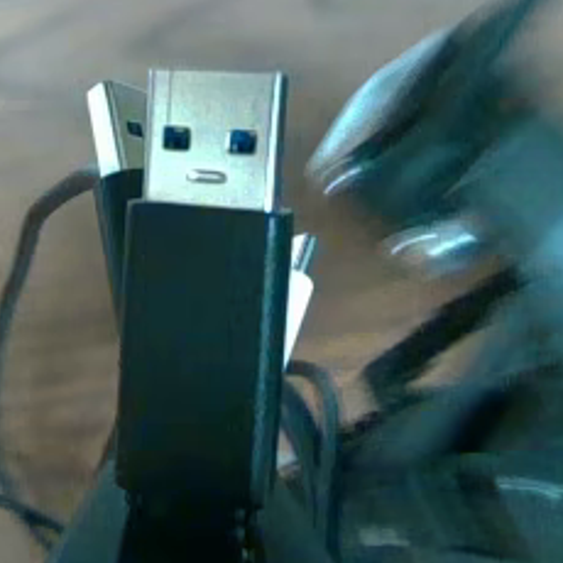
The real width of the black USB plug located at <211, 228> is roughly 0.7 inches.
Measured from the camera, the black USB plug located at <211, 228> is 3.3 inches away.
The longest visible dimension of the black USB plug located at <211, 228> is 1.8 inches.
